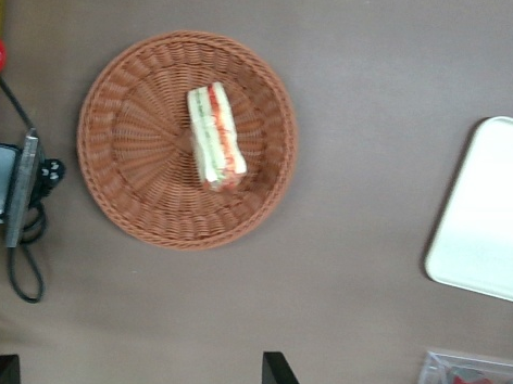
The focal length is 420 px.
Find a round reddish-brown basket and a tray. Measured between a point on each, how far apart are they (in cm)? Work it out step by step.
Round reddish-brown basket: pixel (122, 143), depth ~ 59.9 cm
Tray: pixel (491, 219), depth ~ 63.4 cm
Difference across the image ~ 56.3 cm
Depth difference = 63.4 - 59.9 = 3.5 cm
Total distance = sqrt(difference across the image**2 + depth difference**2) = sqrt(56.3**2 + 3.5**2) = 56.4 cm
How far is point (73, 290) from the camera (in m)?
0.650
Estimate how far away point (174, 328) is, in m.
0.660
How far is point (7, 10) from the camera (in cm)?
58.9
